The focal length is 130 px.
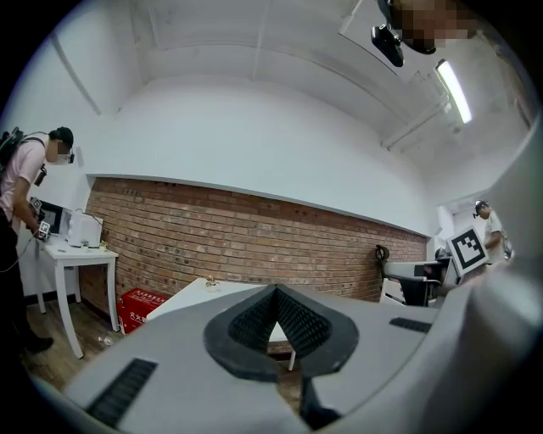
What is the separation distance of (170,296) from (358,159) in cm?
223.9

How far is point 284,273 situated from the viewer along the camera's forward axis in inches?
37.69

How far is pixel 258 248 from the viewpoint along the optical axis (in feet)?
3.134

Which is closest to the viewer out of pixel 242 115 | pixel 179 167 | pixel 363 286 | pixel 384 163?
pixel 179 167

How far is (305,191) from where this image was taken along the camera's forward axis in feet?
3.240

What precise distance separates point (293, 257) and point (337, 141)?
132.1 centimetres

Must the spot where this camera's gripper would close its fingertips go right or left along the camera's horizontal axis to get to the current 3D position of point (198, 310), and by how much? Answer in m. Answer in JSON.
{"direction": "left", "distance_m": 0.052}

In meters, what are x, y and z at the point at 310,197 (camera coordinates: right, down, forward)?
(0.298, -0.162, 0.986)

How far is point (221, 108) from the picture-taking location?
98.3 cm

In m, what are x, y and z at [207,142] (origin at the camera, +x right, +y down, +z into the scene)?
(-0.529, -0.616, 0.887)

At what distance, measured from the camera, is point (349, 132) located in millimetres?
1336

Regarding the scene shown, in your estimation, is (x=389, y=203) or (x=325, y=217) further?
(x=389, y=203)

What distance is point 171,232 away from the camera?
0.829 meters

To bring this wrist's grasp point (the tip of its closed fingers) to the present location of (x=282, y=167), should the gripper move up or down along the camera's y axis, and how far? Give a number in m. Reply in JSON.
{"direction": "up", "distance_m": 0.464}

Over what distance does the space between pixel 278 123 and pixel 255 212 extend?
909mm

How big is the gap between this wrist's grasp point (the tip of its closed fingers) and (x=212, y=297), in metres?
0.639

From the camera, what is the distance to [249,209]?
3.292 feet

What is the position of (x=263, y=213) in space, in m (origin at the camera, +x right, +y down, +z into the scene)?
(-0.073, -0.041, 1.023)

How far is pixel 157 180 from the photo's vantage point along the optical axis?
797 mm

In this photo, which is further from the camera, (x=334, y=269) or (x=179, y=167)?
(x=334, y=269)

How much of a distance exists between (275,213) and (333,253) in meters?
0.647

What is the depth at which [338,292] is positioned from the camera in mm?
1018

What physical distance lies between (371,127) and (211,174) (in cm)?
254.2

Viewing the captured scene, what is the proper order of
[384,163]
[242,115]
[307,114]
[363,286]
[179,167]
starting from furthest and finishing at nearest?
[384,163]
[307,114]
[363,286]
[242,115]
[179,167]

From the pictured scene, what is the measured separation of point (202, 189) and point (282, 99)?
1376mm

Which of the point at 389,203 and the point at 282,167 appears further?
the point at 389,203

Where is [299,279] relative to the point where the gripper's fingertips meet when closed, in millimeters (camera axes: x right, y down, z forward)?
(215, 445, 862)
